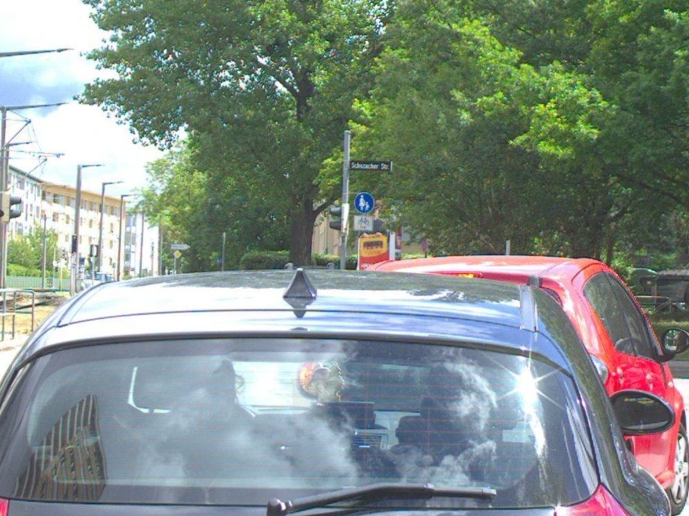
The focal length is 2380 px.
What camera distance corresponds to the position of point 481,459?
4910 millimetres

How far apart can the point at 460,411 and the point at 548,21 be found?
46.4 m

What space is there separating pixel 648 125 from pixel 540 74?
251 centimetres

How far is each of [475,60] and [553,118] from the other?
10837 millimetres

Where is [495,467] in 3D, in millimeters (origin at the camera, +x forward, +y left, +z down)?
(4859, -309, 424)

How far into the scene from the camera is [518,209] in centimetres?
5115

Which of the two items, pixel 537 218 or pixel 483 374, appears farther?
pixel 537 218

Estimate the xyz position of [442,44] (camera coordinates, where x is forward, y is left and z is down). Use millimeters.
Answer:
(53197, -2196, -4731)

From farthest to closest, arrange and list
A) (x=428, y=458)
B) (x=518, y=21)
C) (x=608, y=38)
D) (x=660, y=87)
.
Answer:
(x=608, y=38), (x=518, y=21), (x=660, y=87), (x=428, y=458)

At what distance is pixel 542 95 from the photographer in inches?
1771

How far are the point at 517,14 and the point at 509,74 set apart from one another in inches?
303

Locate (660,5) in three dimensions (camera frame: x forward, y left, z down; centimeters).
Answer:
(4582, -606, -481)

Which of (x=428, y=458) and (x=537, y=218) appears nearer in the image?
(x=428, y=458)

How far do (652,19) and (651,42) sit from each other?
43cm

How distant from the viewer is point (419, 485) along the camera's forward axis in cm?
499

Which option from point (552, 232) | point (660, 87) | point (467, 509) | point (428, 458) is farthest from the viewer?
point (552, 232)

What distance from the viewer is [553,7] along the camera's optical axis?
4914 centimetres

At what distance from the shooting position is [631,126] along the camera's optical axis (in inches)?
1716

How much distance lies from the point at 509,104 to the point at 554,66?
1.11 meters

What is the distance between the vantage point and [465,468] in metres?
4.94

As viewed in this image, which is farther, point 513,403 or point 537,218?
point 537,218

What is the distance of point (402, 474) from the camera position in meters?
4.95

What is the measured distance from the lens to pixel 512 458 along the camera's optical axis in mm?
4837
